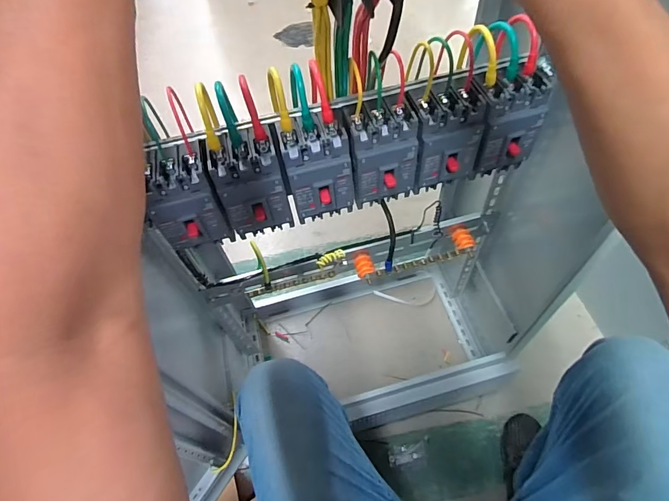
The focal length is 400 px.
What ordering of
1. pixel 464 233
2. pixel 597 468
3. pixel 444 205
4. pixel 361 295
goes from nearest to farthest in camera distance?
1. pixel 597 468
2. pixel 464 233
3. pixel 444 205
4. pixel 361 295

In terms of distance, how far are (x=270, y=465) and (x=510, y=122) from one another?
539mm

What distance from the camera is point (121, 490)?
0.170m

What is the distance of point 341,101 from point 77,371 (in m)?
0.389

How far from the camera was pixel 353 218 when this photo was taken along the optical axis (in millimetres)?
1306

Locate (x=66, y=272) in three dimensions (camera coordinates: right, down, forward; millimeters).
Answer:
(-121, 10, 183)

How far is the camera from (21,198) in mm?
175

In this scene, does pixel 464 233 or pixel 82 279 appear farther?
pixel 464 233

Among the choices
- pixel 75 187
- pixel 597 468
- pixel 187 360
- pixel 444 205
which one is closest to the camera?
pixel 75 187

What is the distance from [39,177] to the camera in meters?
0.177

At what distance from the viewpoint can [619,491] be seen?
0.501 meters

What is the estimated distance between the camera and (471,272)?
37.55 inches

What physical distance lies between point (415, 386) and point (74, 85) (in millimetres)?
820

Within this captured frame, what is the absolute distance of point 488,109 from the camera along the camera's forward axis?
0.463 meters

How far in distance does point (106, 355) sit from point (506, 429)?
0.994 m

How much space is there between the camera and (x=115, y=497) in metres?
0.169

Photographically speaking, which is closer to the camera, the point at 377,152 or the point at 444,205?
the point at 377,152

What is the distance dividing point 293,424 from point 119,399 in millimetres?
419

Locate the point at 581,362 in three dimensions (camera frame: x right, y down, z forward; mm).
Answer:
(362, 164, 594)

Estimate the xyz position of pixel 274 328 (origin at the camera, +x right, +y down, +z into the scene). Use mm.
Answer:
(-167, 219, 1128)

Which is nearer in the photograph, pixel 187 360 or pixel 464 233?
pixel 187 360

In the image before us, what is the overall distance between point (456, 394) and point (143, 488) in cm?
97.5

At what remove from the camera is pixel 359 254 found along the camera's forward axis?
0.759 metres
